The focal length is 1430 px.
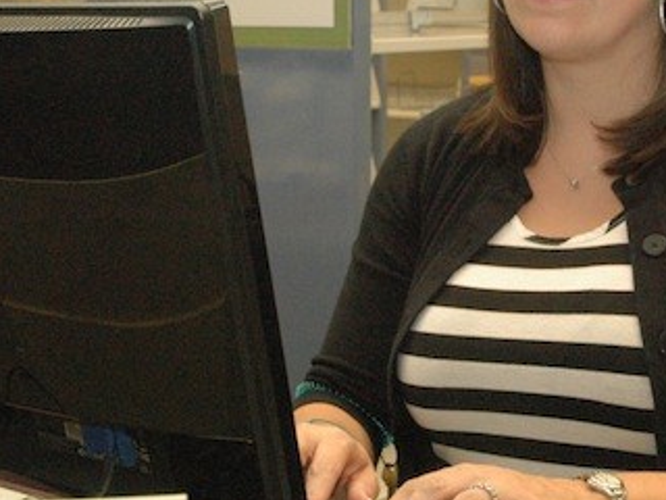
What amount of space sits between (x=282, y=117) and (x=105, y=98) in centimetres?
162

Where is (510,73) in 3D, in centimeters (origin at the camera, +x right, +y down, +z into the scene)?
(19, -19, 151)

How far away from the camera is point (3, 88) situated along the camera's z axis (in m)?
0.79

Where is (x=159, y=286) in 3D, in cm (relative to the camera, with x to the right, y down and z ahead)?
(-10, 2, 78)

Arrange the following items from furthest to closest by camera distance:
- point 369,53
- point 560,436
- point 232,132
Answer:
point 369,53, point 560,436, point 232,132

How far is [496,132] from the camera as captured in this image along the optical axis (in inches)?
58.4

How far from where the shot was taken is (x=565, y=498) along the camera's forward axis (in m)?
1.06

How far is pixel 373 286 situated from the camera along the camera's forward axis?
150 centimetres

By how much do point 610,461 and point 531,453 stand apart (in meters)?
0.08

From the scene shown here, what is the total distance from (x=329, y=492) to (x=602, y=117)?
52 cm

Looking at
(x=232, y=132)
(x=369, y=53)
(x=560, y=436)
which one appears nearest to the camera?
(x=232, y=132)

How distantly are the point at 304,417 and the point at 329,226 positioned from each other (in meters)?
1.01

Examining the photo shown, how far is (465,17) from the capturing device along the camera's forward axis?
280cm

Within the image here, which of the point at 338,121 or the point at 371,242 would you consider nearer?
the point at 371,242

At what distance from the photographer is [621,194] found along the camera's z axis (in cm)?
138

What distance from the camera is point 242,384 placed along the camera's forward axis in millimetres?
796

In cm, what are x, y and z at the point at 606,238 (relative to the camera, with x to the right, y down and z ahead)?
(26, -1, 138)

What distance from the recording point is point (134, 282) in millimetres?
790

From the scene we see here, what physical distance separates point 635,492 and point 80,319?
1.64 feet

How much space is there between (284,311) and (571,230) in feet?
3.56

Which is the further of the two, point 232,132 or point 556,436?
point 556,436

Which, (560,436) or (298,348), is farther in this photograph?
(298,348)

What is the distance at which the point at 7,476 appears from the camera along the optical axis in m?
0.93
